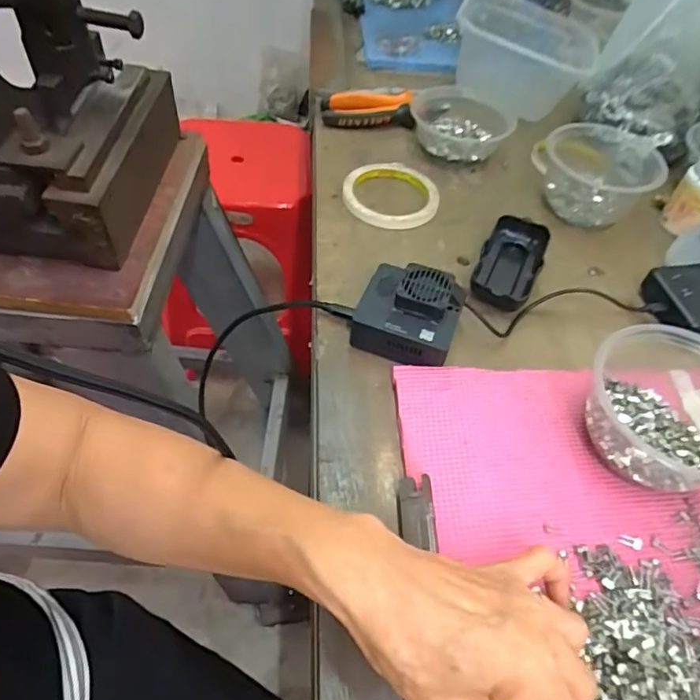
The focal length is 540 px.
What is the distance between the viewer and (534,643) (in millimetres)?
230

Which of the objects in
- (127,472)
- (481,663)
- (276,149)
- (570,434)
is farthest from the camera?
(276,149)

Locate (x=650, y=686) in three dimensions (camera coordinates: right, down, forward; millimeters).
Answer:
(155, 174, 278)

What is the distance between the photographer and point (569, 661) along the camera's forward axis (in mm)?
248

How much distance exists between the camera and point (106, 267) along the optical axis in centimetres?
50.8

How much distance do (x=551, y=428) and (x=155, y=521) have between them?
27.0 cm

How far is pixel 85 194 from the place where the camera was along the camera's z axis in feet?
1.49

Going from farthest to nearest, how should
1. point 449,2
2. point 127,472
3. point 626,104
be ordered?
point 449,2, point 626,104, point 127,472

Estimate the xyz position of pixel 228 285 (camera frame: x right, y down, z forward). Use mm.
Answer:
(-188, -99, 838)

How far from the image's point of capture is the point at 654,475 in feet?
1.15

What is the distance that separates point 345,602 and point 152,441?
145mm

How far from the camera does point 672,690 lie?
28.0cm

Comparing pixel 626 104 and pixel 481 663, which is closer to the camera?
pixel 481 663

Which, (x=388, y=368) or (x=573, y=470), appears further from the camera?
(x=388, y=368)

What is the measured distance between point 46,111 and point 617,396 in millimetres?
543

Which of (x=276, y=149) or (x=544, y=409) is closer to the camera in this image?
(x=544, y=409)

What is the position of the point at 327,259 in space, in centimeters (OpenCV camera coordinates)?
(-2.0, -8.2, 49.2)

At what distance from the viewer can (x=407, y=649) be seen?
23.1cm

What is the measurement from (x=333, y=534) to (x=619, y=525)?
202 millimetres

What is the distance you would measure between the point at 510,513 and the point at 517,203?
33.9 cm

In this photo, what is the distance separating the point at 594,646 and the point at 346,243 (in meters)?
0.36

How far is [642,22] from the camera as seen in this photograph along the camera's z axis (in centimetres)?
59.6

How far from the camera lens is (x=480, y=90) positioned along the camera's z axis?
68.0 centimetres
